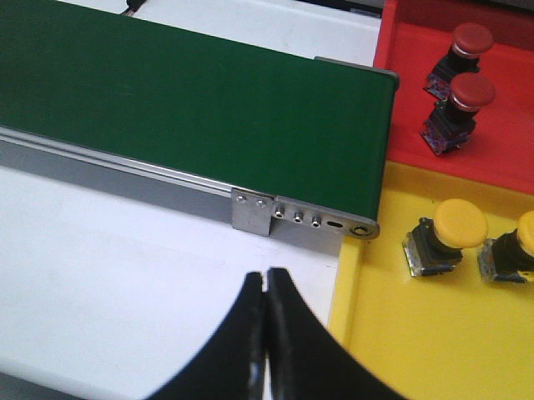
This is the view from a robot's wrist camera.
Estimate the straight-line distance from the gripper tips to the yellow tray at x=449, y=335. (Unit: cm) My estimate: 26.1 centimetres.
The yellow button at x=460, y=225, left or right of the fingertips, and how much (cm)? 13.2 centimetres right to line up with the yellow button at x=460, y=225.
Please give the horizontal and the vertical move that line up the jaws with the red button at x=473, y=37. (Unit: cm) 18.8 centimetres right and 6.9 centimetres up should do it.
Approach-axis distance from fingertips to the red button at x=473, y=37, please. (Unit: cm) The red button at x=473, y=37 is 31.3 centimetres ahead.
tcp to the yellow button at x=460, y=225 along the approach axis, how far
(Unit: cm) Roughly 16.3 centimetres ahead of the tips.
